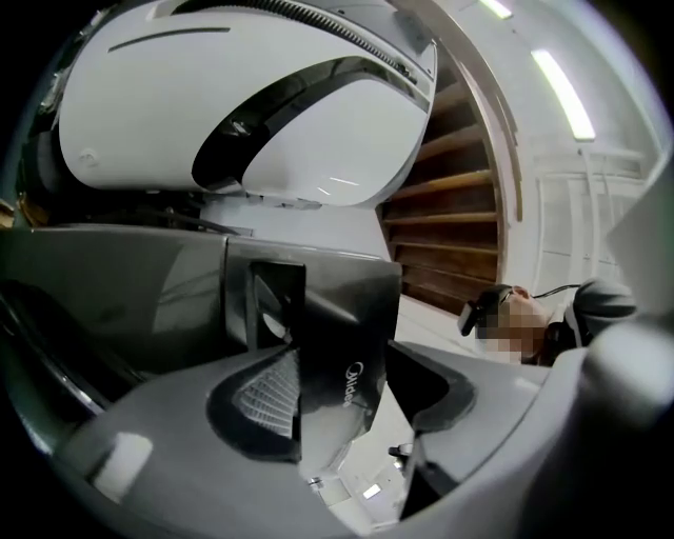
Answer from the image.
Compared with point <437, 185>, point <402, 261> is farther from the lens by 0.8m.
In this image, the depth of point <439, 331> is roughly 1.4m.
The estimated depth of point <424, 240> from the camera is 1.4m.
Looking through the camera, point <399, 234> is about 1.7m away.
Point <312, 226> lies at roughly 1.5m from the camera.
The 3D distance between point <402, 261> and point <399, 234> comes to 0.3m.
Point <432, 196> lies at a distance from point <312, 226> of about 1.1m.
